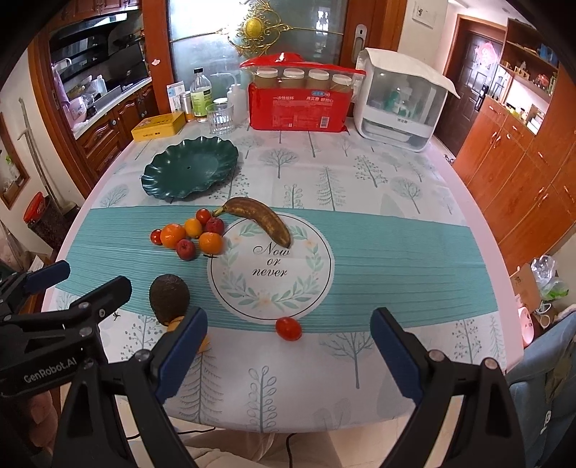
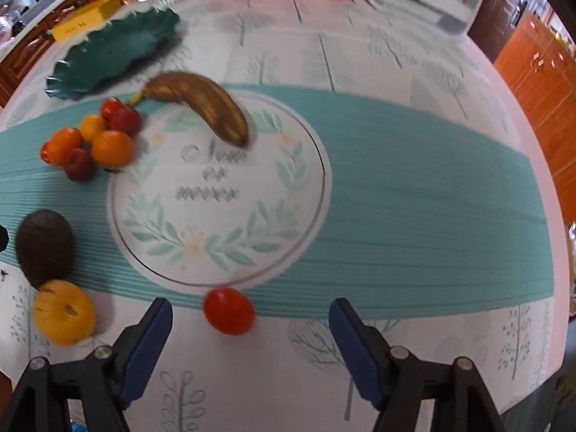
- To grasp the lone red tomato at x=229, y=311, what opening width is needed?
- 3.8 centimeters
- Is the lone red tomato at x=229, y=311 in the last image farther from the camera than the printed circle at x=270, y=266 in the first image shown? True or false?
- false
